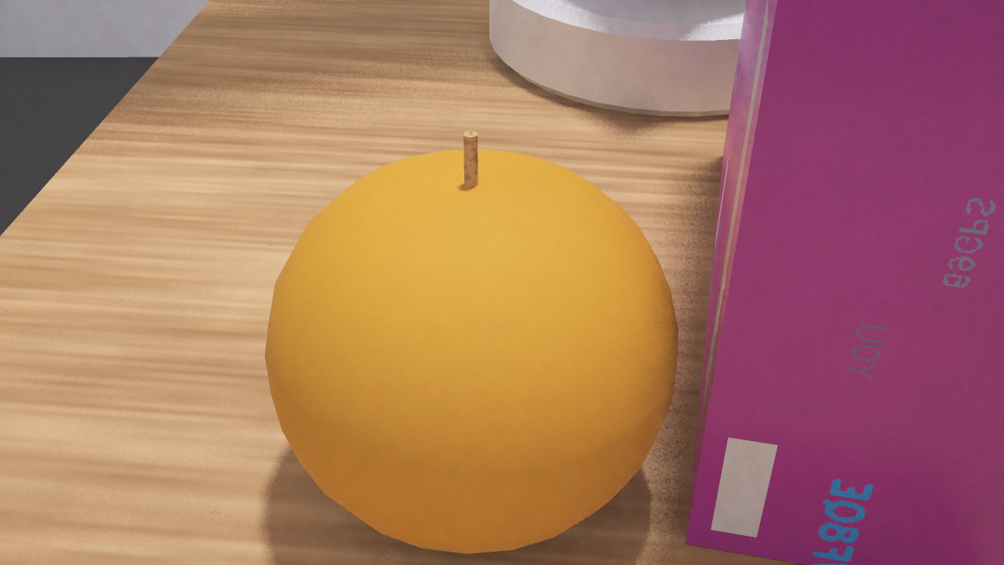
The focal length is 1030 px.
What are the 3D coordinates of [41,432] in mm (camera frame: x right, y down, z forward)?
(-108, 35, 243)

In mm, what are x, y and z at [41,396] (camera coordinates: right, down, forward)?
(-113, 28, 253)

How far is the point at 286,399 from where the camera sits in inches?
7.40

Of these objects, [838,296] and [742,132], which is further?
[742,132]

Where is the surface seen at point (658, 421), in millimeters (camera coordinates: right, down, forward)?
(29, 26, 194)

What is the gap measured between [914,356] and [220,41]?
33.4cm

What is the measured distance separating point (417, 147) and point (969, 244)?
223 millimetres

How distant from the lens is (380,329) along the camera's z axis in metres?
0.17

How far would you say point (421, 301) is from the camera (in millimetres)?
172

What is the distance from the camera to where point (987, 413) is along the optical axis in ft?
0.59

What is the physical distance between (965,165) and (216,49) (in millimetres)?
336

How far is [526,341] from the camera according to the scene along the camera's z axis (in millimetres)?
171

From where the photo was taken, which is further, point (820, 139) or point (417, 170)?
point (417, 170)

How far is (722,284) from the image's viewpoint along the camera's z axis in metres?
0.21

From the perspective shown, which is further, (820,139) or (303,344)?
(303,344)

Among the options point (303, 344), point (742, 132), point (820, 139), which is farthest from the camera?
point (742, 132)

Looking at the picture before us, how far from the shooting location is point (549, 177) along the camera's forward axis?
194 mm

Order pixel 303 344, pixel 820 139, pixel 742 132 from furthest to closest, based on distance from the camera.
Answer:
pixel 742 132
pixel 303 344
pixel 820 139

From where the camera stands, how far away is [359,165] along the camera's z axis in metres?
0.35

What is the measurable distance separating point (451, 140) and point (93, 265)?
0.13 meters

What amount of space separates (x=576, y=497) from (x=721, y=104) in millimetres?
223

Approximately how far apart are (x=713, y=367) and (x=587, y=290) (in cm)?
3.5

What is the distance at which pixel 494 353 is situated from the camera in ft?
0.56
